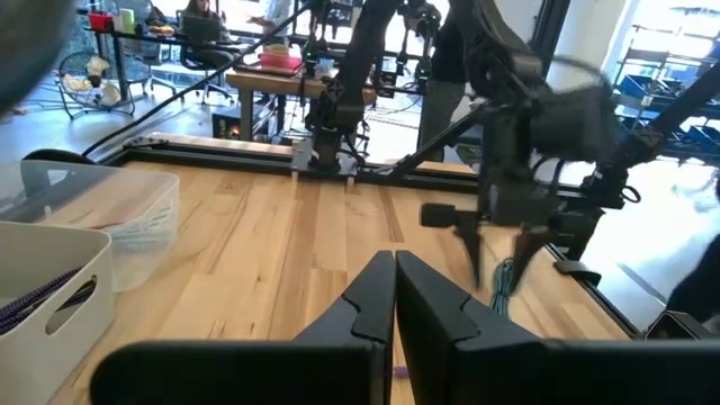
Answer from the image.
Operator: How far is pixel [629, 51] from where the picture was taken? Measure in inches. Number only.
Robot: 140.3
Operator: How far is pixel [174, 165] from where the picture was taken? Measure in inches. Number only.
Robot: 26.7
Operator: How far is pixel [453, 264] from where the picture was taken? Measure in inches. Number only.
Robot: 19.4
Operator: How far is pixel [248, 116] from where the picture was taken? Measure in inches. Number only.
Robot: 74.4
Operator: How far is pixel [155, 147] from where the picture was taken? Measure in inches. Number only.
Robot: 27.8
